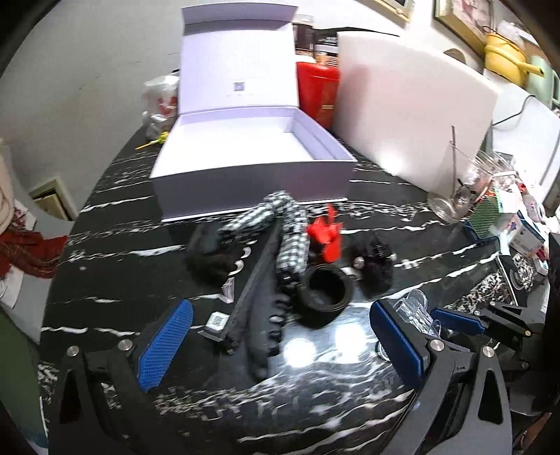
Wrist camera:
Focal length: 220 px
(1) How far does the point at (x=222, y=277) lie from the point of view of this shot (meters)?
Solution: 0.163 m.
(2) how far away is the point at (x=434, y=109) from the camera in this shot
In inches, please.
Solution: 8.7 in.
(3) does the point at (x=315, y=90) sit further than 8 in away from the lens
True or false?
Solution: True.
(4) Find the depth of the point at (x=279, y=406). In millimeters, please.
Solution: 114 mm.
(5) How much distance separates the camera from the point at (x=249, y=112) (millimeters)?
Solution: 347 mm.
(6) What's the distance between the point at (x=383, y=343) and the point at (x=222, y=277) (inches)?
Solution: 4.9 in.
